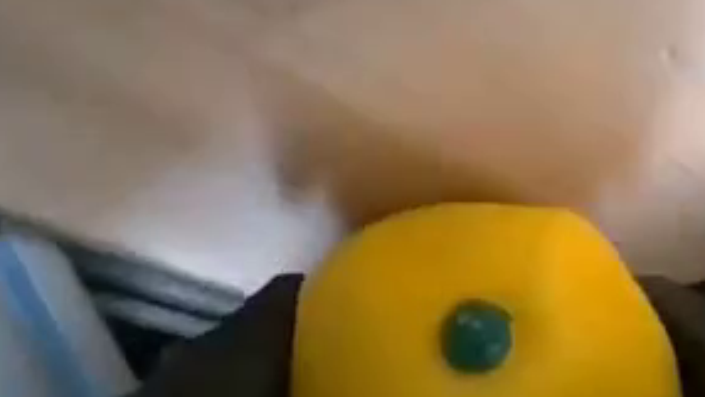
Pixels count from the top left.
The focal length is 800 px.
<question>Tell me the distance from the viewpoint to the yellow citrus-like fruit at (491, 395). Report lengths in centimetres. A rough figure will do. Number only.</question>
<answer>8</answer>
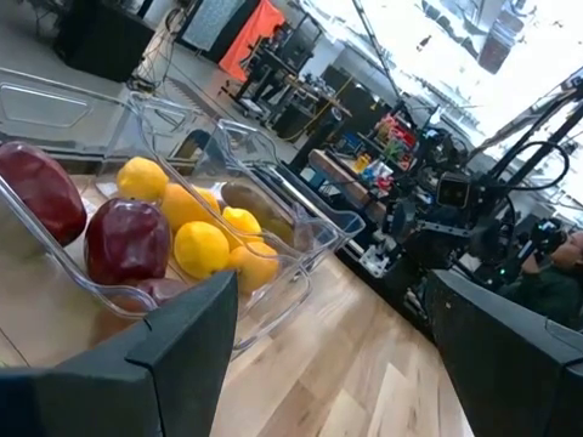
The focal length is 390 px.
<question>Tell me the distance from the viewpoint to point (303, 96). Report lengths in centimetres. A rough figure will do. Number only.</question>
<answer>543</answer>
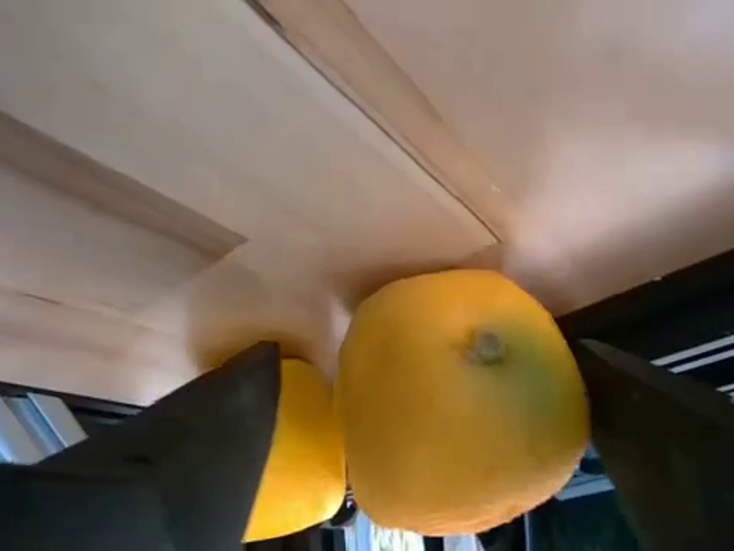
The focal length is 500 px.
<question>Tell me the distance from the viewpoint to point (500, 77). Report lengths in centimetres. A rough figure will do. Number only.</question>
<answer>7</answer>
